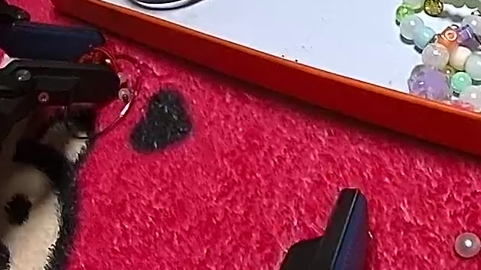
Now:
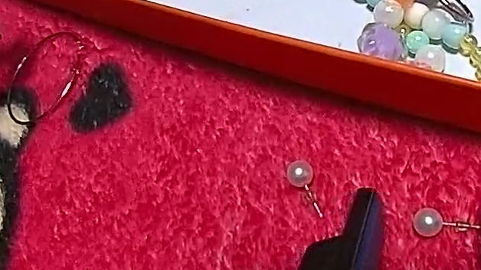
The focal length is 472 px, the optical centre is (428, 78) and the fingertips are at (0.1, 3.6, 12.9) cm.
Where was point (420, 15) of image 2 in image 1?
[464, 58]
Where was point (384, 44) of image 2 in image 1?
[432, 86]
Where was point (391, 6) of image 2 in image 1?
[437, 50]
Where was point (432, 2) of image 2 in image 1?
[474, 46]
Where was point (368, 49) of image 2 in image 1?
[417, 89]
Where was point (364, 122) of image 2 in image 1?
[412, 155]
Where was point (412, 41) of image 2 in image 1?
[456, 82]
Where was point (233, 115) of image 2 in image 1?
[291, 143]
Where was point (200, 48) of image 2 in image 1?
[258, 81]
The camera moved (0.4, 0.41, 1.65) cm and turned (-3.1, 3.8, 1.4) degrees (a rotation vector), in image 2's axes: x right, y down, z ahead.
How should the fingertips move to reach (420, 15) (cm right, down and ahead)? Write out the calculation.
Same point in image 1: (464, 58)
Lens distortion: small
Without the rotation = (464, 58) rotated by (3.1, -3.8, -1.4) degrees = (432, 32)
Parallax in y = 32 - 15 = 17 px
Pixels from centre = 32 - 78 = -46 px
Depth = (focal length * move down - pixels from centre * move ahead) / parallax = (472 * 0.41 - (-46) * 1.65) / 17 = (193.52 - (-75.9)) / 17 = 269.42 / 17 = 15.8 cm
Right of the camera = (x - centre x) * depth / focal length = (420 - 428) * 15.8 / 472 = -0.3 cm
Down from the camera = (y - centre y) * depth / focal length = (15 - 78) * 15.8 / 472 = -2.1 cm
Offset = (right, down, depth) - fingertips = (-0.3, -2.1, 15.8) - (0.1, 3.6, 12.9) = (-0.4, -5.7, 2.9) cm
Between the fingers? no
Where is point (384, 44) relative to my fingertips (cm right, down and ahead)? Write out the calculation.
Same point in image 1: (432, 86)
Lens distortion: small
Without the rotation = (432, 86) rotated by (3.1, -3.8, -1.4) degrees = (401, 61)
Parallax in x = 401 - 384 = 17 px
Pixels from centre = 401 - 428 = -27 px
Depth = (focal length * move right - pixels from centre * move ahead) / parallax = (472 * 0.4 - (-27) * 1.65) / 17 = (188.8 - (-44.55)) / 17 = 233.35 / 17 = 13.7 cm
Right of the camera = (x - centre x) * depth / focal length = (384 - 428) * 13.7 / 472 = -1.3 cm
Down from the camera = (y - centre y) * depth / focal length = (44 - 78) * 13.7 / 472 = -1.0 cm
Offset = (right, down, depth) - fingertips = (-1.3, -1.0, 13.7) - (0.1, 3.6, 12.9) = (-1.4, -4.6, 0.8) cm
Between the fingers? no
